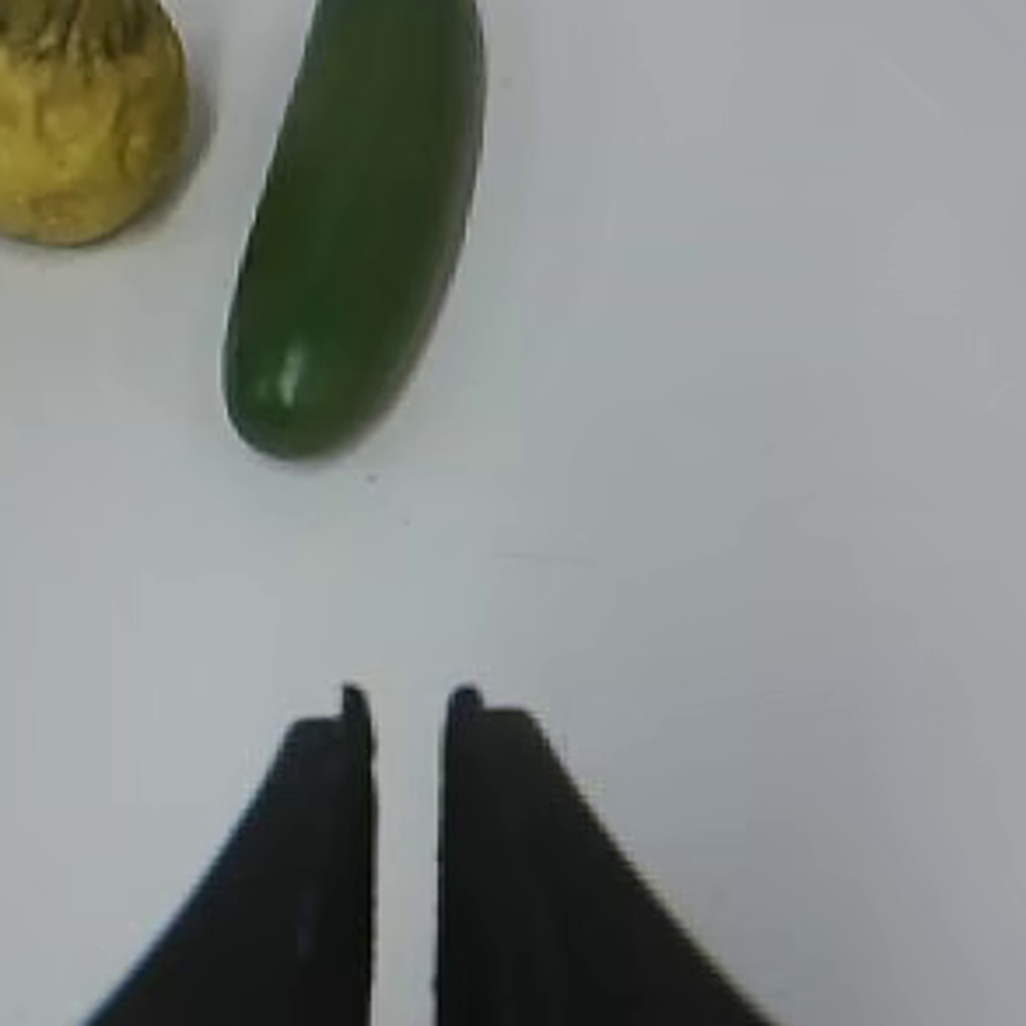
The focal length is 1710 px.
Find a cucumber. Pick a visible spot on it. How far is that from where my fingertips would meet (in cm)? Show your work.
Where the fingertips would meet: at (401, 821), depth ≈ 12.1 cm
Cucumber: at (358, 218), depth ≈ 40.1 cm
Ahead = object depth - fingertip depth = 40.1 - 12.1 = 28.0 cm
Right of the fingertips ≈ -1.3 cm
Down from the fingertips ≈ -8.2 cm
Total distance = √(ahead² + right² + down²) = √(28.0² + (-1.3)² + (-8.2)²) = 29.2 cm
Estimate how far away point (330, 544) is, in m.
0.394
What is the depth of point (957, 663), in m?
0.373
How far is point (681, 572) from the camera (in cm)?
38.8
